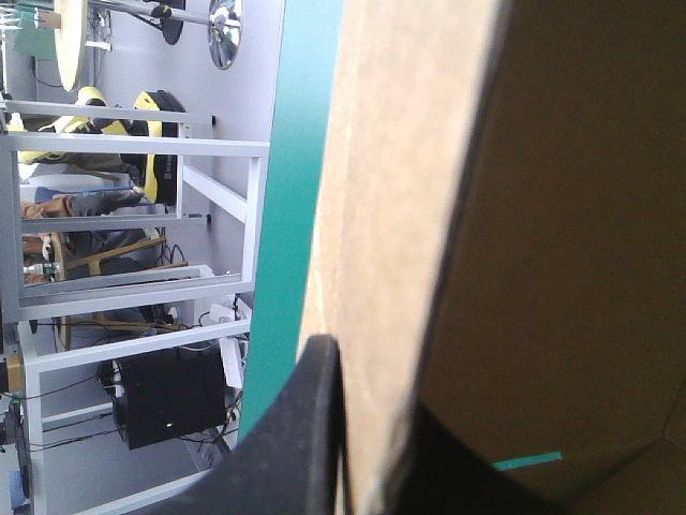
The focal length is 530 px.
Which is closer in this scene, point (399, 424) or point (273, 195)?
point (399, 424)

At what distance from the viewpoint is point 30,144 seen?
6.722 feet

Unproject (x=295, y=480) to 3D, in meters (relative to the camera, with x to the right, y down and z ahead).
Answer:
(-0.005, 0.030, 0.065)

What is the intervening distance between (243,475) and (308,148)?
1.471 ft

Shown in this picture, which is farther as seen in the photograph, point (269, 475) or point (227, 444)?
point (227, 444)

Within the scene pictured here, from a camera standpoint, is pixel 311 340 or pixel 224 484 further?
pixel 311 340

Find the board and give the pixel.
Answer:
[397, 214]

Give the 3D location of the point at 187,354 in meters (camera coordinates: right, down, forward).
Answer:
(-0.859, 0.697, 3.009)

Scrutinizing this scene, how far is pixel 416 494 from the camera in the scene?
6.1 centimetres

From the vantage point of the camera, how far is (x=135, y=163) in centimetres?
474.7

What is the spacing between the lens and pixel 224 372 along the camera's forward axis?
3.145 meters

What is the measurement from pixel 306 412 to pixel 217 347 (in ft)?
10.432

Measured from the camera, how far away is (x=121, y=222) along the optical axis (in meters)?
4.342

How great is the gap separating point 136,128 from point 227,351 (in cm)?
209.0

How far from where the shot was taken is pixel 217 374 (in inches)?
122.64

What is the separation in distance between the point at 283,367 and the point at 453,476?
1.769ft

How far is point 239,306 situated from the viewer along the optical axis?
340.2cm

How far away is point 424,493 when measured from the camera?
0.061m
